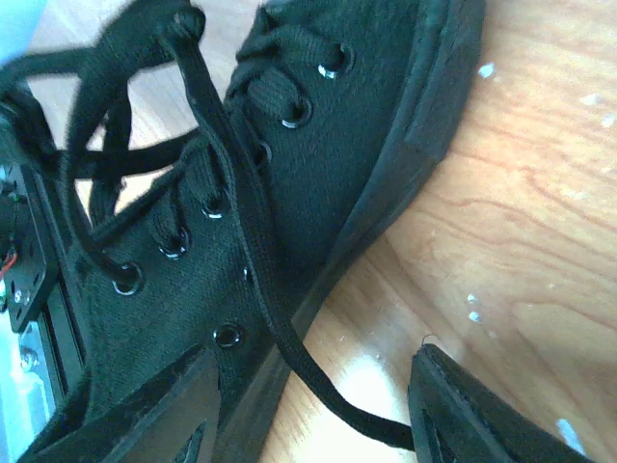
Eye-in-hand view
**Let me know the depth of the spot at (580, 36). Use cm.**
Close to 10.5 centimeters.

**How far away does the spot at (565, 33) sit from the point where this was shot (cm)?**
About 10.7 centimeters from the camera.

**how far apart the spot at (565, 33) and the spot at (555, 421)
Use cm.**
Estimated: 10.5 centimeters.

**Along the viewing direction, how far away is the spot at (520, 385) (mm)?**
The spot at (520, 385) sits about 97 millimeters away.

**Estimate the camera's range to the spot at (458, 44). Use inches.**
Roughly 4.0 inches.

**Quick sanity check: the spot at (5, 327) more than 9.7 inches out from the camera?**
Yes.

